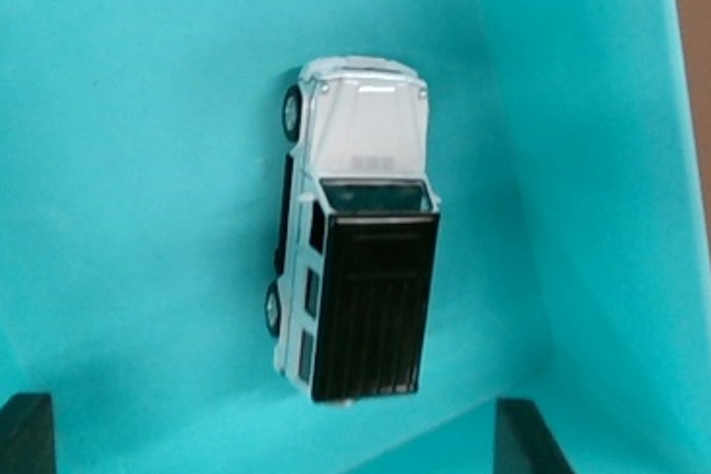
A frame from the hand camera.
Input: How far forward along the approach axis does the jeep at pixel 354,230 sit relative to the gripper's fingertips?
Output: The jeep at pixel 354,230 lies ahead of the gripper tips, along the gripper axis, by 10 centimeters.
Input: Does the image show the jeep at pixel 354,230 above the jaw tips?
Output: Yes.
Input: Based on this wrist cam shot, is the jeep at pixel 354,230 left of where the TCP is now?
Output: no
